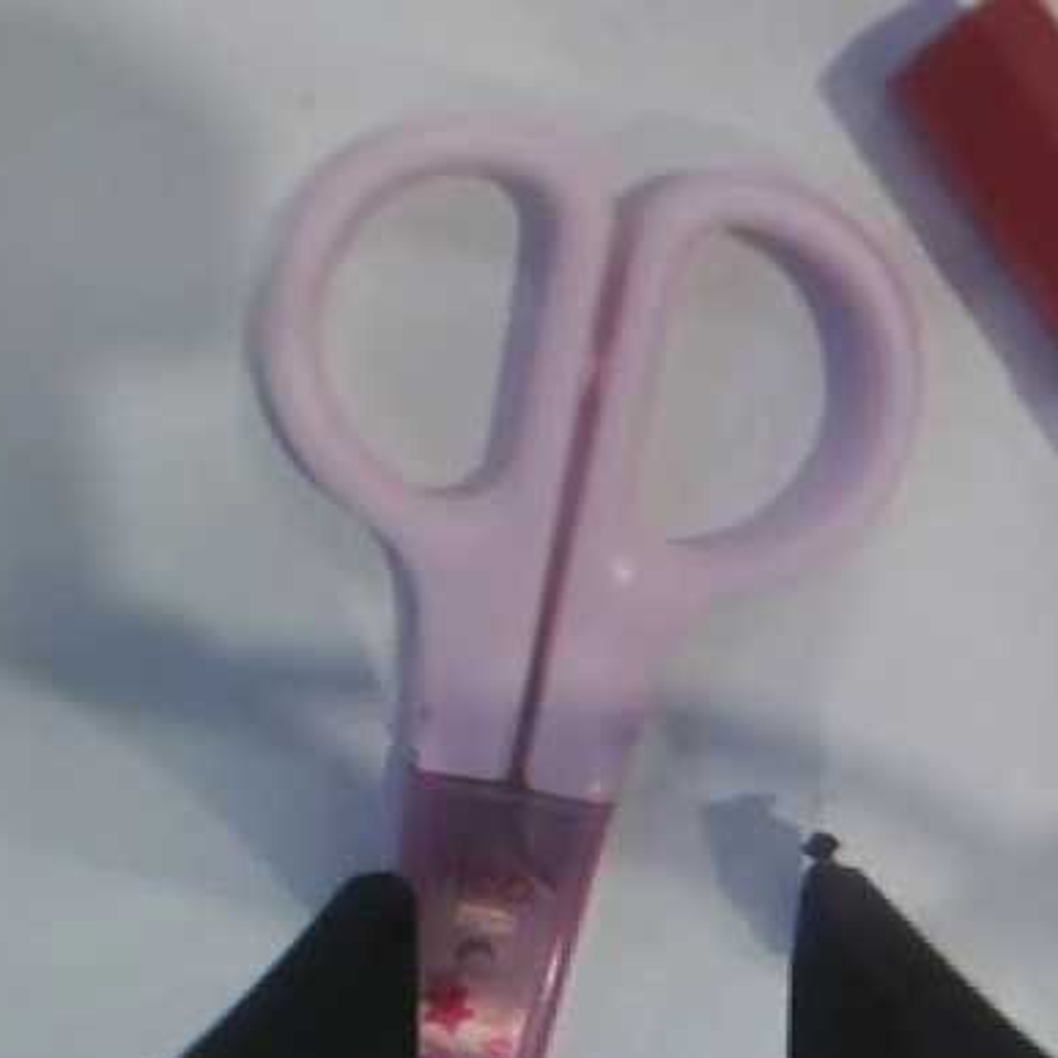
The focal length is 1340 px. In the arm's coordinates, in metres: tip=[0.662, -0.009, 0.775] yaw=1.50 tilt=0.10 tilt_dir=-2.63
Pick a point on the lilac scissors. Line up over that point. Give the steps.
Lilac scissors: at (579, 412)
Spot straight below the gripper: (608, 928)
Offset right in the image ≈ -0.002 m
Offset up in the image ≈ 0.048 m
Image right, in the arm's axes = (cos(yaw), sin(yaw)) = (cos(1.50), sin(1.50)) = (0.071, 0.997)
Image up, in the arm's axes = (-sin(yaw), cos(yaw)) = (-0.997, 0.071)
Move = offset right * image right + offset up * image up = -0.002 * (0.071, 0.997) + 0.048 * (-0.997, 0.071) = (-0.048, 0.001) m
Target = tip + move = (0.662, -0.009) + (-0.048, 0.001) = (0.614, -0.008) m
Distance to move = sqrt((-0.048)^2 + 0.001^2) = 0.048 m
Lined up already (within 0.02 m)? 0.048 >= 0.02, so no
